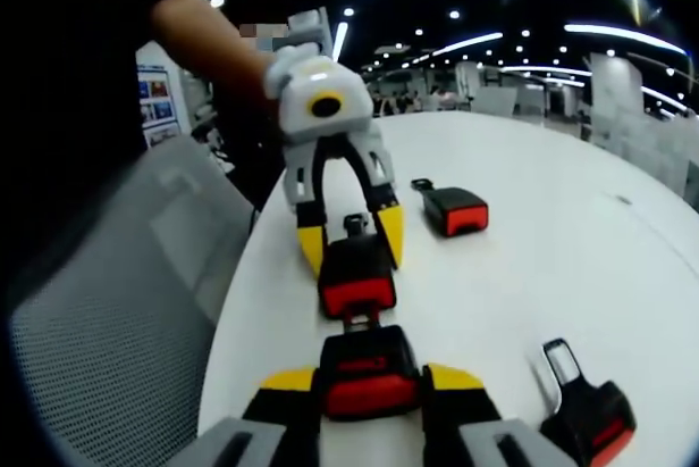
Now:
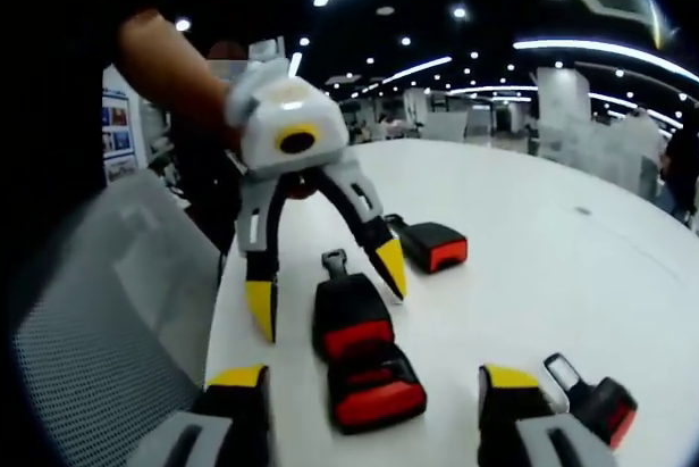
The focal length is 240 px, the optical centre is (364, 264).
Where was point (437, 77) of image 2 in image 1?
[489, 53]
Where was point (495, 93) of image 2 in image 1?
[548, 74]
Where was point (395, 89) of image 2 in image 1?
[447, 61]
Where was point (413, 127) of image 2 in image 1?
[465, 101]
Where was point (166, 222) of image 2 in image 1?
[205, 185]
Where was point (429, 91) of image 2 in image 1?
[482, 66]
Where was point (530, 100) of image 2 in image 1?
[583, 85]
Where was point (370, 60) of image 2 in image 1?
[419, 32]
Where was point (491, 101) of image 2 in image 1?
[545, 82]
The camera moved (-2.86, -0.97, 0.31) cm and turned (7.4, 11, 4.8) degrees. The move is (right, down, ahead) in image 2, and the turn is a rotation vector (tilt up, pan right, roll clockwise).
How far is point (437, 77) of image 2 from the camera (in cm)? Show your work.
Same point in image 1: (489, 53)
Lens distortion: too large to triangulate
Depth by eye ~ 424.1 cm
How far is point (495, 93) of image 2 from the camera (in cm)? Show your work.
Same point in image 1: (548, 74)
Lens distortion: too large to triangulate
Depth by eye ~ 376.4 cm
